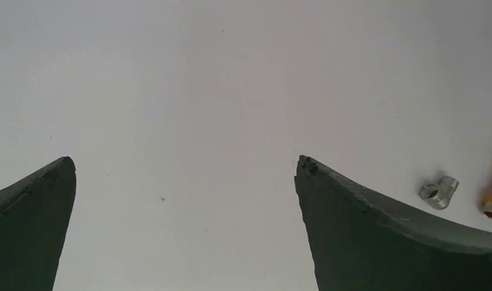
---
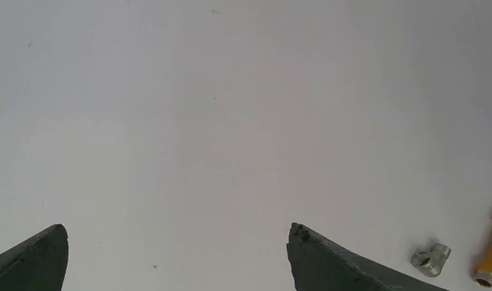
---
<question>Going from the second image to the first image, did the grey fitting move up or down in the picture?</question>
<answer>up</answer>
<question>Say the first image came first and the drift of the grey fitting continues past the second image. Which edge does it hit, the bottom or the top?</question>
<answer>the bottom</answer>
